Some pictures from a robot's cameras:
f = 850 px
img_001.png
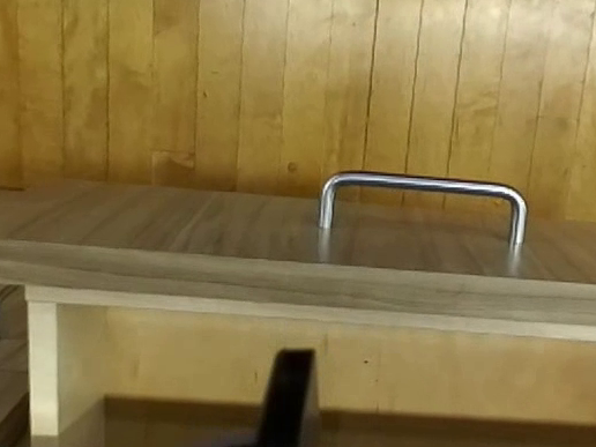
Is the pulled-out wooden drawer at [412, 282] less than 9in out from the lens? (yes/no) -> no
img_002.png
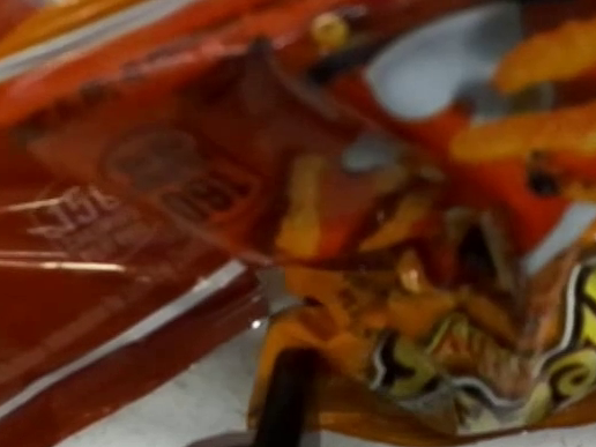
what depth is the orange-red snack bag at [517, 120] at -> 3.9in
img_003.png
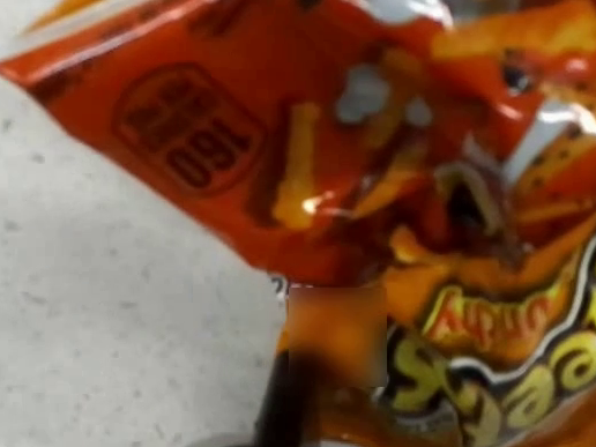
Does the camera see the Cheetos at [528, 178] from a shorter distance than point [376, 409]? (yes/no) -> yes
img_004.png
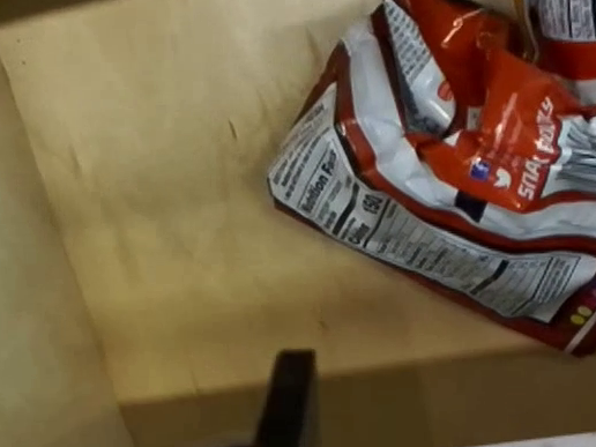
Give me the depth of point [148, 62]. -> 13.6in
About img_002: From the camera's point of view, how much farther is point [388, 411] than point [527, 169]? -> 1.9in
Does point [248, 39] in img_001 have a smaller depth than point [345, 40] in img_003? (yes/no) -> no
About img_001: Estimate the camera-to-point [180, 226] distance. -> 16.5in
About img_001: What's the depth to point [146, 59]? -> 45.1in
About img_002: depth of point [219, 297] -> 6.5in
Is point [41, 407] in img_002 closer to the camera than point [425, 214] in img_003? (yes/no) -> no
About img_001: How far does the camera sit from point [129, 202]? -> 18.2in
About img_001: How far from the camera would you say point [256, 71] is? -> 44.8in
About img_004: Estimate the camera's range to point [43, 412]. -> 13.0in
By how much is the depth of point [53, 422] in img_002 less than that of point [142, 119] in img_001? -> 38.7in
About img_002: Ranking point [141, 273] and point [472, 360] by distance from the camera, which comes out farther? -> point [141, 273]
